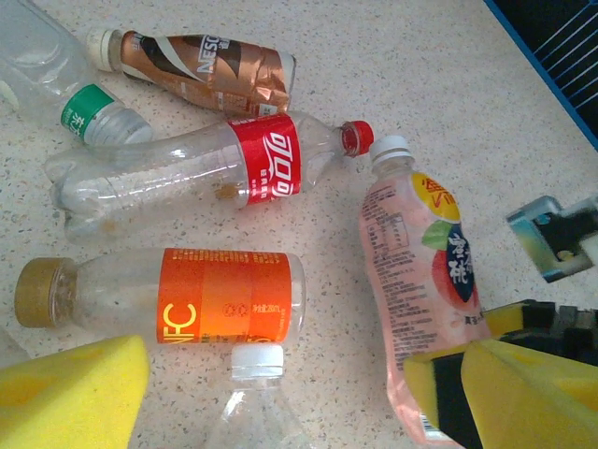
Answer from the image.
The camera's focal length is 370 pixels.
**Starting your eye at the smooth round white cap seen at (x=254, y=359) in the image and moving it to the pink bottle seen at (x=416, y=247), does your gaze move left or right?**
right

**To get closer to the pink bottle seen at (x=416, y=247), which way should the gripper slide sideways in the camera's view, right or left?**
right

